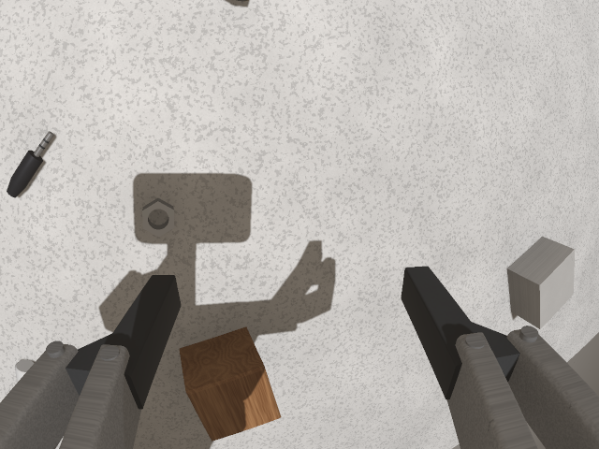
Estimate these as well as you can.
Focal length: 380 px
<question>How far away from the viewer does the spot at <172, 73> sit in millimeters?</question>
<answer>170</answer>
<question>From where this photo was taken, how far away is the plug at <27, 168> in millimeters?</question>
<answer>148</answer>
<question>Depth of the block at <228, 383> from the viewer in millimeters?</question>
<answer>181</answer>
